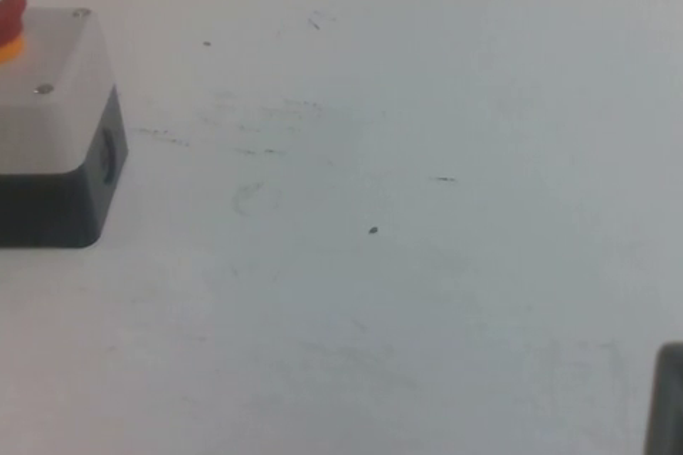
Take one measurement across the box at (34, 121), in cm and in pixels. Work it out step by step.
True span ~ 9.4 cm
Edges: (34, 7), (34, 246)
Apparent span = 246 - 7 = 239 px
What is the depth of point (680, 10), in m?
0.524
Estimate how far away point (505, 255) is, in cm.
34.3
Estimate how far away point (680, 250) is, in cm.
34.8
